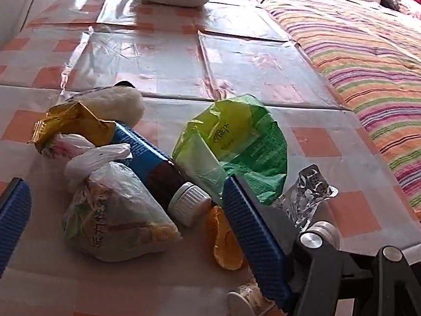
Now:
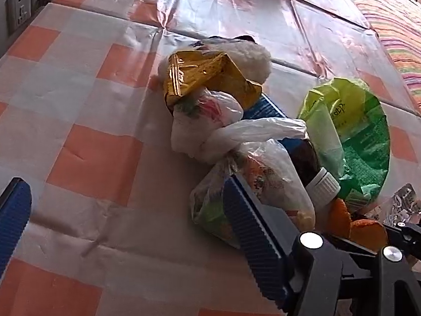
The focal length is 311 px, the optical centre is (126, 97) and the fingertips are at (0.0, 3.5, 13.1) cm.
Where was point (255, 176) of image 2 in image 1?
[97, 196]
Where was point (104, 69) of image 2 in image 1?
[7, 131]
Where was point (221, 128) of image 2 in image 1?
[68, 162]
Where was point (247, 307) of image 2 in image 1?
[120, 311]
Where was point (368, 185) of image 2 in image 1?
[263, 194]
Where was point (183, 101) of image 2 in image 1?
[45, 146]
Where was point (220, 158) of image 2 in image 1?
[77, 186]
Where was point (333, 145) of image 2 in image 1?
[211, 166]
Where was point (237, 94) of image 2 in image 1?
[92, 134]
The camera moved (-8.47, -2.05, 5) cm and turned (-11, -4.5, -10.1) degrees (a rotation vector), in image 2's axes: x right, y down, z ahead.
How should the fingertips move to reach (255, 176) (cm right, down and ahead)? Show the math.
Match in image 1: (97, 196)
Lens distortion: too large to triangulate
Depth ≈ 16.2 cm
Right of the camera ≈ 7.3 cm
Down from the camera ≈ 4.5 cm
From the fingertips = (right, down, depth) - fingertips = (7.3, 4.5, 16.2) - (0.0, 3.5, 13.1) = (7.3, 1.0, 3.1) cm
Would the fingertips close on that exact spot? no
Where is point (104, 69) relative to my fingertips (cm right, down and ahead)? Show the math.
Match in image 1: (7, 131)
Lens distortion: too large to triangulate
Depth ≈ 28.3 cm
Right of the camera = (x - centre x) × depth / focal length = (104 - 126) × 28.3 / 311 = -2.0 cm
Down from the camera = (y - centre y) × depth / focal length = (69 - 97) × 28.3 / 311 = -2.5 cm
From the fingertips = (right, down, depth) - fingertips = (-2.0, -2.5, 28.3) - (0.0, 3.5, 13.1) = (-2.0, -6.0, 15.2) cm
Would the fingertips close on that exact spot? no
